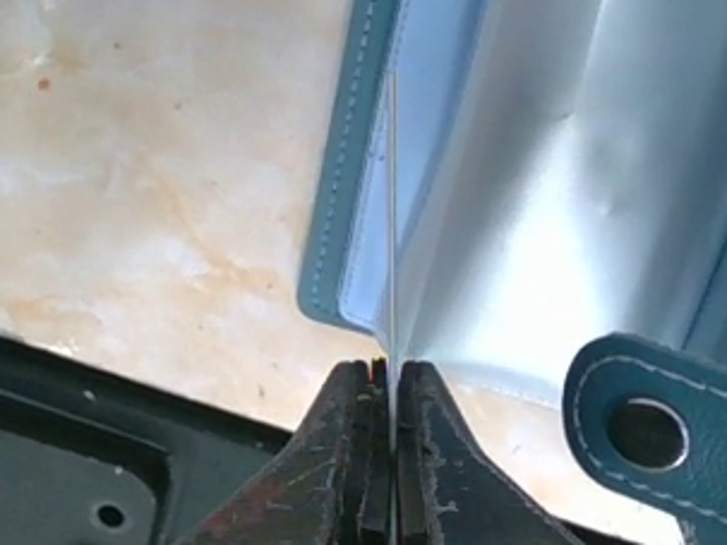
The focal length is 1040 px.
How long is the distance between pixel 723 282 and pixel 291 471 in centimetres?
11.2

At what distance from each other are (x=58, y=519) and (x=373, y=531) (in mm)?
175

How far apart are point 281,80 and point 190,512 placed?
0.109m

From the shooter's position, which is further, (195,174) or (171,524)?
(171,524)

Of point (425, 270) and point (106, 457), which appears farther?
point (106, 457)

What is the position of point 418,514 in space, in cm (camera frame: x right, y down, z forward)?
(0.5, 2.1, 9.1)

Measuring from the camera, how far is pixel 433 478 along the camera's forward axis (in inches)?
3.83

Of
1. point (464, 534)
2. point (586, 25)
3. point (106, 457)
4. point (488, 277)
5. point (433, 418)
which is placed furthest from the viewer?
point (106, 457)

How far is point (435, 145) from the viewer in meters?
0.188

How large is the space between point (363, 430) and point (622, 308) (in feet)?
0.308

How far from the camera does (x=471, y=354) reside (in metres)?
0.200

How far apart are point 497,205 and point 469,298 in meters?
0.020

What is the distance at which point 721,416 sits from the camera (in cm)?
11.9

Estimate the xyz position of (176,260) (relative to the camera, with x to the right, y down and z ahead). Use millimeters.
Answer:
(-39, -3, 219)

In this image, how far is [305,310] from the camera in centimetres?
21.8

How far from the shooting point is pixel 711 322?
186mm

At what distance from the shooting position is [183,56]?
7.80 inches

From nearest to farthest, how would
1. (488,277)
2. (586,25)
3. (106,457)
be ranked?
(586,25) < (488,277) < (106,457)

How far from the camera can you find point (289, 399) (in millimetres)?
231

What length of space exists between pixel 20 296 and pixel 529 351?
111 millimetres

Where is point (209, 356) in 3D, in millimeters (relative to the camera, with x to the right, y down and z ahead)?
(-33, 18, 229)

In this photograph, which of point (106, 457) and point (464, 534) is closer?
point (464, 534)

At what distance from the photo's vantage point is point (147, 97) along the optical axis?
0.666 ft
